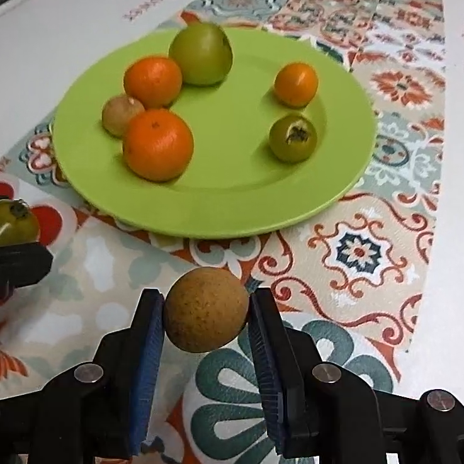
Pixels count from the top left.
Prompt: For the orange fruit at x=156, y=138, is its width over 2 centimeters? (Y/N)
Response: Y

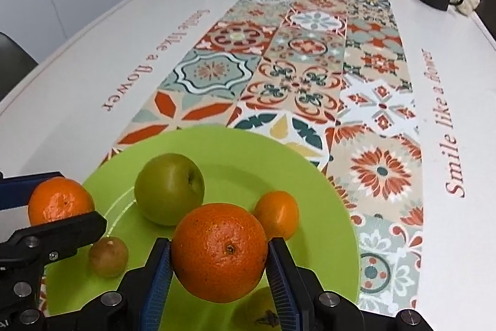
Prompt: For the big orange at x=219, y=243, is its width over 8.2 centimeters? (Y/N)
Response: N

